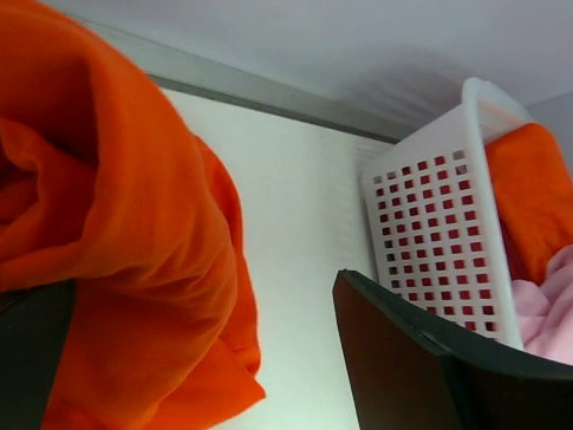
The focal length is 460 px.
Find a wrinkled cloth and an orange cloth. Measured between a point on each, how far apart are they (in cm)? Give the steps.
Wrinkled cloth: pixel (558, 310), depth ≈ 32.2 cm
Orange cloth: pixel (542, 213), depth ≈ 39.6 cm
Difference in the image plane ≈ 8.2 cm
Depth difference = 39.6 − 32.2 = 7.4 cm
Straight-line distance = √(difference in the image plane² + depth difference²) = √(8.2² + 7.4²) = 11.0 cm
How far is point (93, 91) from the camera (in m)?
0.100
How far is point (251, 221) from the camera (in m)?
0.280
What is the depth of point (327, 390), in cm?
30.7
